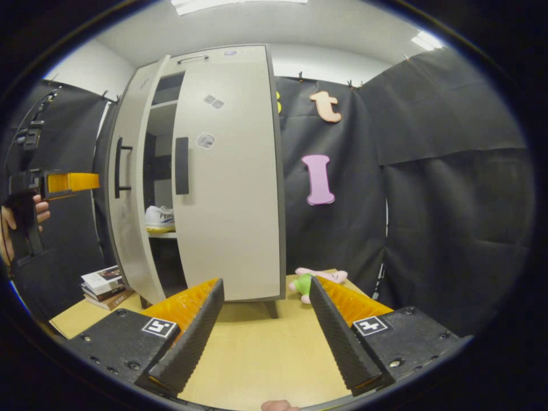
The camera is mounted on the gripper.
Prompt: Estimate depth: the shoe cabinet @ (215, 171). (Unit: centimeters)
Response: 41.3 cm

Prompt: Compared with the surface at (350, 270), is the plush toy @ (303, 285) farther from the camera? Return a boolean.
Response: false

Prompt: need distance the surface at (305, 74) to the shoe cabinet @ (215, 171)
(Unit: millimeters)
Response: 1258 mm

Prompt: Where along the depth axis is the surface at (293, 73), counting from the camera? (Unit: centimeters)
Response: 102.1 cm

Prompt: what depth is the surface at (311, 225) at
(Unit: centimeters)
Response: 99.4 cm

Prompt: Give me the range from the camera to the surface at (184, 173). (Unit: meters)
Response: 0.378 m

